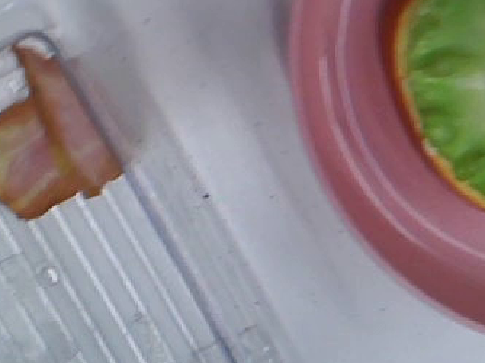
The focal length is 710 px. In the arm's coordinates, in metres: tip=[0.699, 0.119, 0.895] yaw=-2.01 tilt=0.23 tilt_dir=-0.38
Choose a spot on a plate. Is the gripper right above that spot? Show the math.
Plate: pixel (352, 28)
Going straight down, the gripper lands at: (251, 107)
Error right in the picture: about 0.038 m
Error up in the picture: about 0.032 m
Picture right, in the arm's axes = (cos(yaw), sin(yaw)) = (cos(-2.01), sin(-2.01)) = (-0.425, -0.905)
Picture up, in the arm's axes = (-sin(yaw), cos(yaw)) = (0.905, -0.425)
Move = error right * picture right + error up * picture up = 0.038 * (-0.425, -0.905) + 0.032 * (0.905, -0.425) = (0.013, -0.048) m
Goal = tip + move = (0.699, 0.119) + (0.013, -0.048) = (0.712, 0.071) m
Distance to move = sqrt(0.013^2 + (-0.048)^2) = 0.050 m
Lined up (within 0.02 m)? 0.050 >= 0.02, so no
